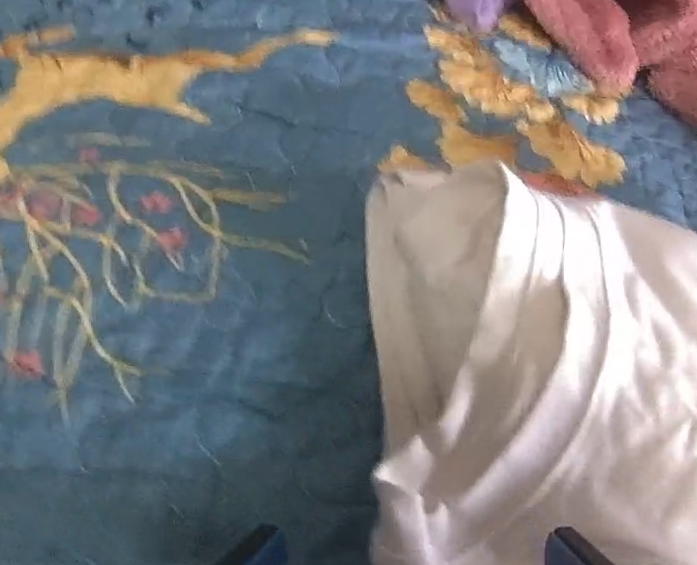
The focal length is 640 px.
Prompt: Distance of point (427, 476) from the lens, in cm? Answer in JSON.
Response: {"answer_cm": 17.7}

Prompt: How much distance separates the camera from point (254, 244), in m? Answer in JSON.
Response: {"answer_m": 0.229}

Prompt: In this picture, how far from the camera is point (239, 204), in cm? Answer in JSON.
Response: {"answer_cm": 23.7}

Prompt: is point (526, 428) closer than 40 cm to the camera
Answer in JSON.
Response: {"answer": true}

